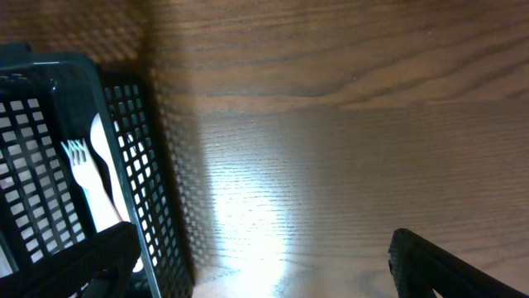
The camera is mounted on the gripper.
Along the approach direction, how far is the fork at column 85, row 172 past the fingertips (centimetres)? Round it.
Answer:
16 cm.
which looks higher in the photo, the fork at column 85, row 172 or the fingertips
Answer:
The fork at column 85, row 172.
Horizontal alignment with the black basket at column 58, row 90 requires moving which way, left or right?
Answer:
Left.
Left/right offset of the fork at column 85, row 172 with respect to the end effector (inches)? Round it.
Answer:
7 in left.
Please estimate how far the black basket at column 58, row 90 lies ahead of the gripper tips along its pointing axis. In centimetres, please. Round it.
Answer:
19 cm.
